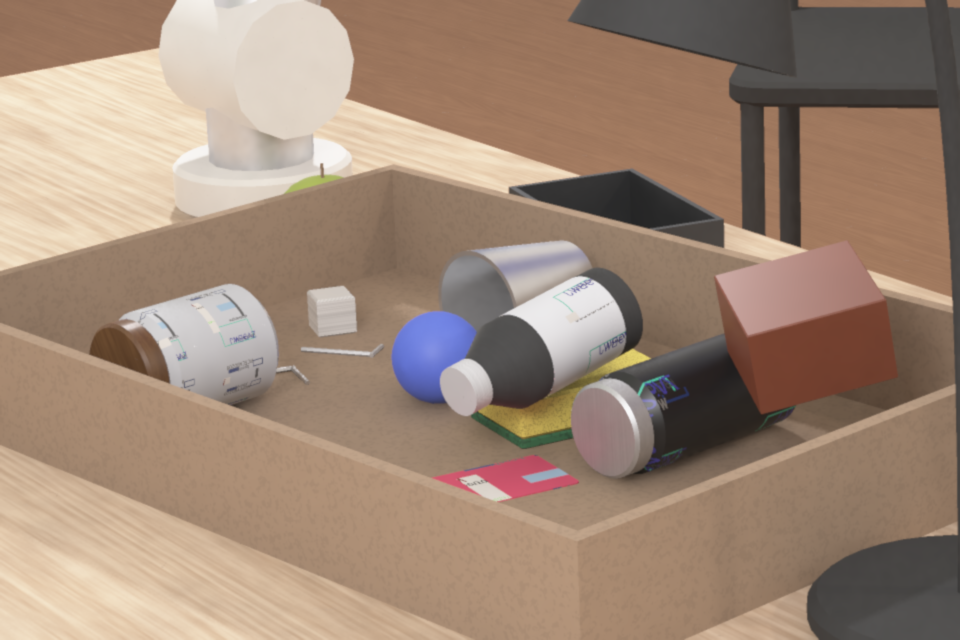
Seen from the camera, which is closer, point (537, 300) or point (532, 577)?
point (532, 577)

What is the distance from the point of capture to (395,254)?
2176 millimetres

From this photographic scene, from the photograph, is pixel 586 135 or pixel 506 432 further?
pixel 586 135

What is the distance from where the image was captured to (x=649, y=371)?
5.780 feet

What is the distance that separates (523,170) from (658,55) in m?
3.394

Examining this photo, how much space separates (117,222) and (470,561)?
843mm

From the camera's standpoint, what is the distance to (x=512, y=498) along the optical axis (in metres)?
1.746

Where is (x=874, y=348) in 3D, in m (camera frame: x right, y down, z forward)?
(0.220, 0.016, 1.723)

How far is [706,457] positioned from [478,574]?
279 millimetres

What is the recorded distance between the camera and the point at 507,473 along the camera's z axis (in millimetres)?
1782

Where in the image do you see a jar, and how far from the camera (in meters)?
(665,410), 1.747 meters

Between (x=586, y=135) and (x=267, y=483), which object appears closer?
(x=267, y=483)

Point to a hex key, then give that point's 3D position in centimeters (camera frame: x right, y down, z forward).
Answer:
(343,351), at (-8.8, 2.0, 200.0)

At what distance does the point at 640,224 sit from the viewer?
2.244 meters

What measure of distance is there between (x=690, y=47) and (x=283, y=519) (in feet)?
1.540

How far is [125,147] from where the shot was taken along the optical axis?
2546 mm

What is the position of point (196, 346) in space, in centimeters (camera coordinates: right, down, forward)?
(-17.0, 1.6, 185.9)

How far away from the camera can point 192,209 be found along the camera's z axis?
2.326 meters

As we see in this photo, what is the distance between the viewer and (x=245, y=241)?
208.2 cm
